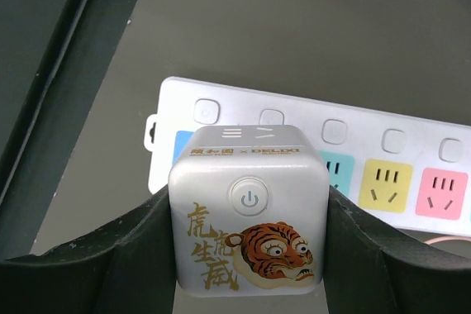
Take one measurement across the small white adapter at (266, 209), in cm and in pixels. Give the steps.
True size ≈ 5.4 cm
Edges: (172, 211), (326, 209)
Apparent size = √((326 − 172)² + (211 − 209)²) = 154 px
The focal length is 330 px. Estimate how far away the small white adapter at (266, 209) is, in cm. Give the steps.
Depth = focal length × true size / apparent size = 330 × 5.4 / 154 = 11.6 cm
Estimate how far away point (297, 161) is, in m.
0.113
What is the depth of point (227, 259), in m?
0.114
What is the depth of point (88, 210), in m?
0.236
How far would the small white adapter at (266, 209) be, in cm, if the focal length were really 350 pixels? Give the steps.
Depth = focal length × true size / apparent size = 350 × 5.4 / 154 = 12.3 cm
